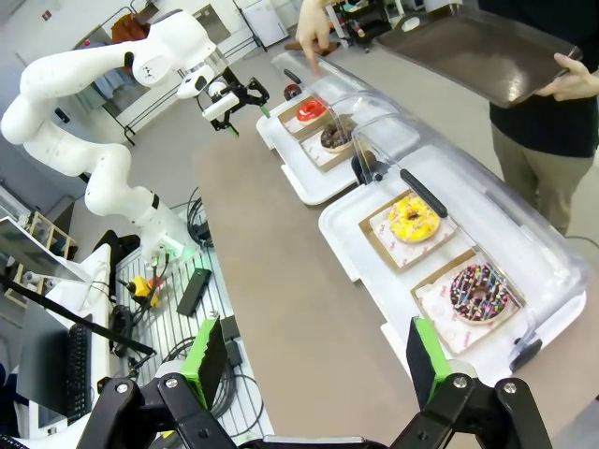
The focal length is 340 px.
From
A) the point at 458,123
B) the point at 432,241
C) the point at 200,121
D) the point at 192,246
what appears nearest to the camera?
the point at 432,241

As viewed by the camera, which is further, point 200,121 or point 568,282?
point 200,121

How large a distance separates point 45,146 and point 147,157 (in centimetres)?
292.0

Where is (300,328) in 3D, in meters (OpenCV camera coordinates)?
(0.001, 0.174, 0.594)

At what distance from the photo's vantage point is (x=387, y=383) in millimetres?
477

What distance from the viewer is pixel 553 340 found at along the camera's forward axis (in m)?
0.390

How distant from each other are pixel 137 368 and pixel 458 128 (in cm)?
198.0

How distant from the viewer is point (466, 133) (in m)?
1.761

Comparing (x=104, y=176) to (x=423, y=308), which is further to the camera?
(x=104, y=176)

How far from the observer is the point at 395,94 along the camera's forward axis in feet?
7.298

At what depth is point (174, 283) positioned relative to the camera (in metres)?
1.012

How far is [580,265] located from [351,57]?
299.0cm

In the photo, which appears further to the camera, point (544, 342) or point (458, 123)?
point (458, 123)

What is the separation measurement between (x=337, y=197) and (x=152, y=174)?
2.825 metres

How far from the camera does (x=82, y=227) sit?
3314mm

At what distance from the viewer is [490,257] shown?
34.0 centimetres

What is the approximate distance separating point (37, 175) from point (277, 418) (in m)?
4.719

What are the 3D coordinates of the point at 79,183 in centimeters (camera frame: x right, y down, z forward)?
(-299.0, -65.5, 388.8)

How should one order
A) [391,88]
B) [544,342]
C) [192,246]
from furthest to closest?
[391,88]
[192,246]
[544,342]

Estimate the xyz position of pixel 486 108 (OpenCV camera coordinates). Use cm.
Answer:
(116.7, -77.4, 181.6)

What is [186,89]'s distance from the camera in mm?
631

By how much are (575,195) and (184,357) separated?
1779 mm

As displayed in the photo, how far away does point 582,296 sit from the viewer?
0.382m
